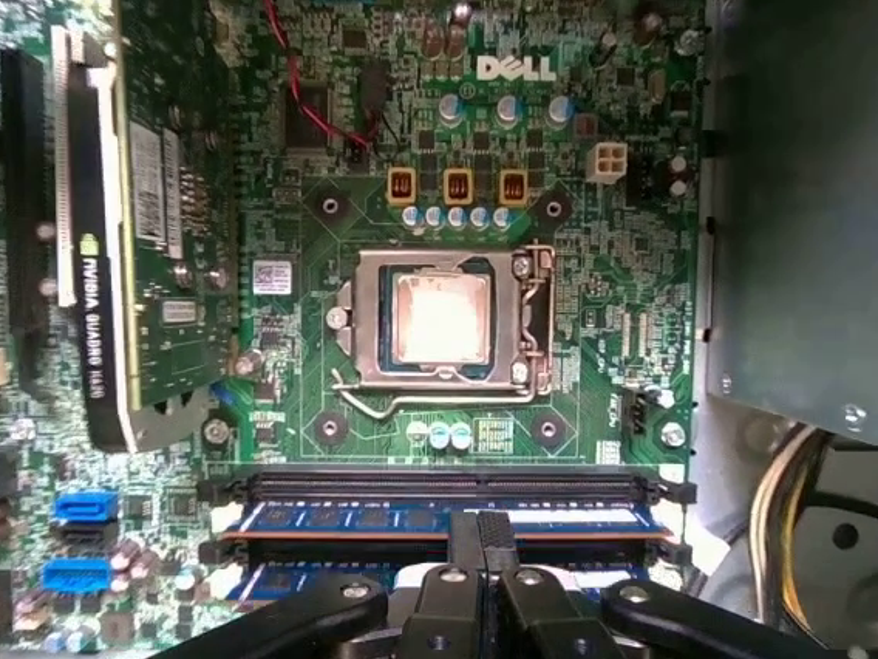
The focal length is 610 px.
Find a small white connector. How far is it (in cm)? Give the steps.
Position in the image: (609, 155)
Edge pixels: (606, 143), (606, 183)
Span in pixels = 183 − 143 = 40 px
Actual span ≈ 1.2 cm
Depth = focal length × actual span ÷ span in pixels = 610 × 1.2 ÷ 40 = 18.3 cm
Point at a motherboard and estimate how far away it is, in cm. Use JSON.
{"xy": [362, 220], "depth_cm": 20.5}
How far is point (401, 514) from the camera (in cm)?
19.7
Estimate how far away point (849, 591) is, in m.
0.227
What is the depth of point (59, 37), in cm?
18.6
